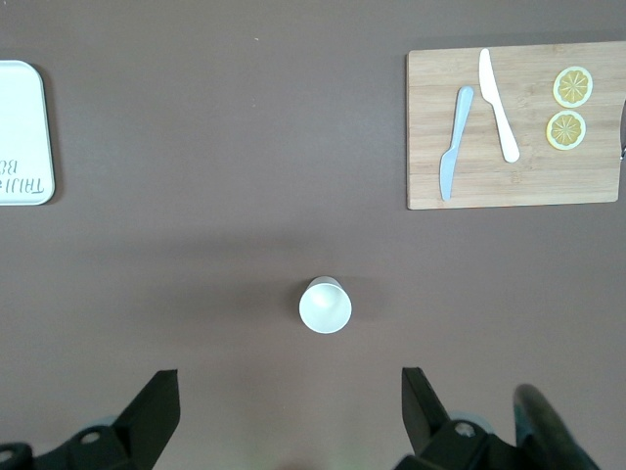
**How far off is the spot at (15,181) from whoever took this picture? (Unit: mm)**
608

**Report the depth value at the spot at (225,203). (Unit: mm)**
614

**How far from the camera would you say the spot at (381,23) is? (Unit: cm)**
56.8

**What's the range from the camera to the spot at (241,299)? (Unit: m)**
0.638

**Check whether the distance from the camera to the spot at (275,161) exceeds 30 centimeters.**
Yes.

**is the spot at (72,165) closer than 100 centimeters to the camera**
Yes.

